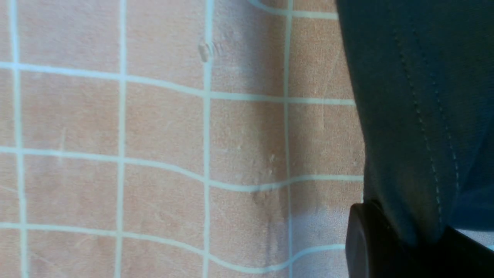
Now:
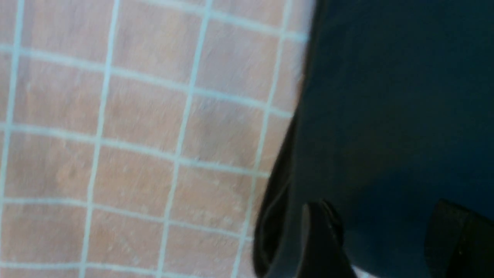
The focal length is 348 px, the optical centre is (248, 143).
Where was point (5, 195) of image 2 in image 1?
out of view
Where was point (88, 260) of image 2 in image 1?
out of view
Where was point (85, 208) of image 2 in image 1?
out of view
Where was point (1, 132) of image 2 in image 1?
out of view
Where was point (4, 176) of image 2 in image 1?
out of view
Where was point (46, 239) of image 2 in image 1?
out of view
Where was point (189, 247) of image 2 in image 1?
out of view
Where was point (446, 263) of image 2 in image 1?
on the gripper
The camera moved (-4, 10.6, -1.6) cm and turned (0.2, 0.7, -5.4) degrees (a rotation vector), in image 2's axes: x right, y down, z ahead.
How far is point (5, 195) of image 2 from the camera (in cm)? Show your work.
In image 1: out of view, so can't triangulate
Estimated depth ≈ 20.8 cm
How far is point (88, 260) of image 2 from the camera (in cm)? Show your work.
In image 1: out of view, so can't triangulate
Estimated depth ≈ 22.4 cm
